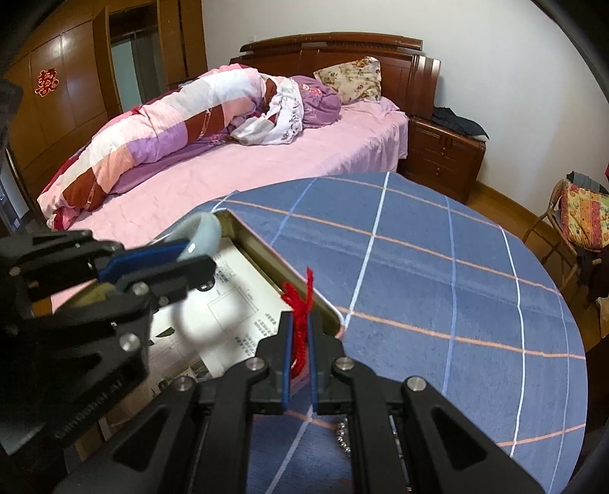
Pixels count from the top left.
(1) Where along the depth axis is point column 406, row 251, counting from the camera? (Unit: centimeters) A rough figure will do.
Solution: It's 22 centimeters away.
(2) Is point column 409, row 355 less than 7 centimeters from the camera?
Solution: No
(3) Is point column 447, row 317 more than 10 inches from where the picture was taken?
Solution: No
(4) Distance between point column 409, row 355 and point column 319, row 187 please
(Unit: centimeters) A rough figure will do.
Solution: I'd say 22 centimeters.
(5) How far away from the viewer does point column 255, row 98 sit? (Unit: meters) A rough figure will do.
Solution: I'd estimate 0.80 meters.
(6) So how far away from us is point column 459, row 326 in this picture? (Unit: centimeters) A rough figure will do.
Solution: Its depth is about 16 centimeters.
